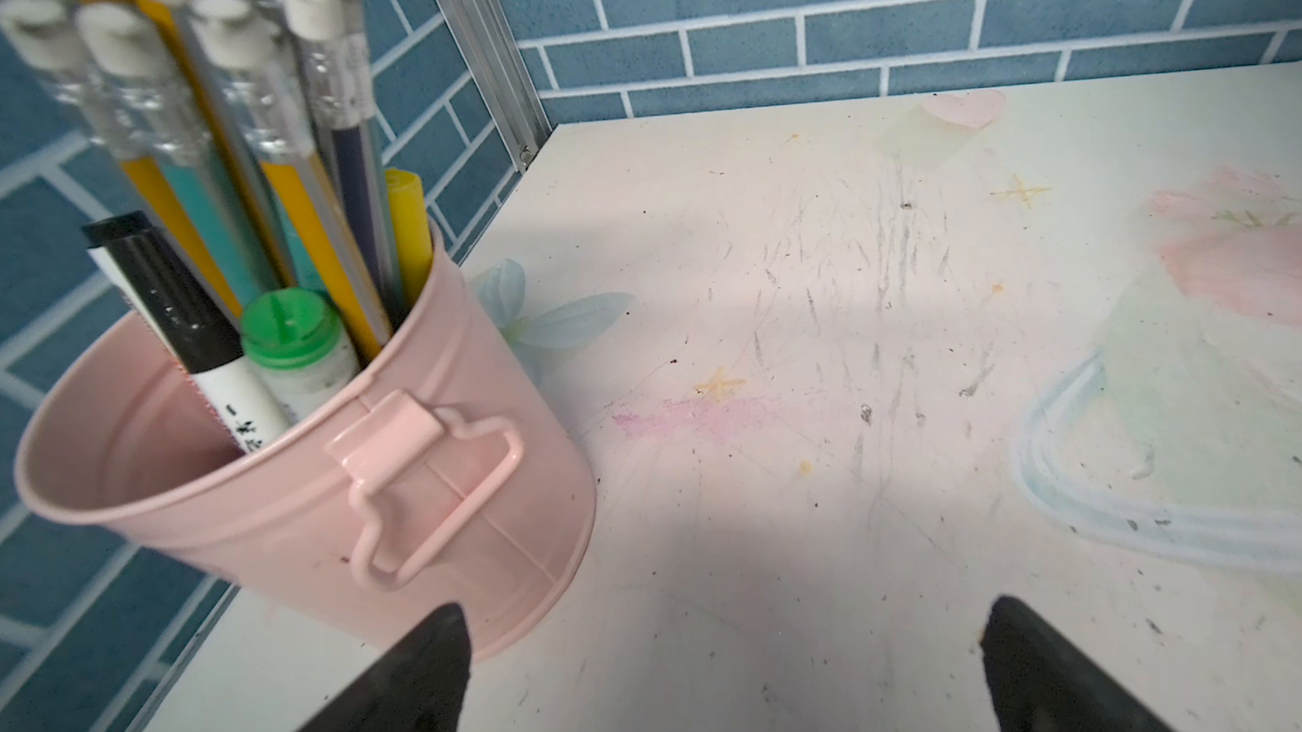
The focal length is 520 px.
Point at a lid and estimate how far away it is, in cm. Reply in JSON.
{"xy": [288, 323], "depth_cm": 10.0}
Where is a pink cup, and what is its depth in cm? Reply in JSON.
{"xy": [423, 498], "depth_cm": 12.7}
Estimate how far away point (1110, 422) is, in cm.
19.9
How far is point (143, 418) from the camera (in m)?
0.141
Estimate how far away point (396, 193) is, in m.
0.115
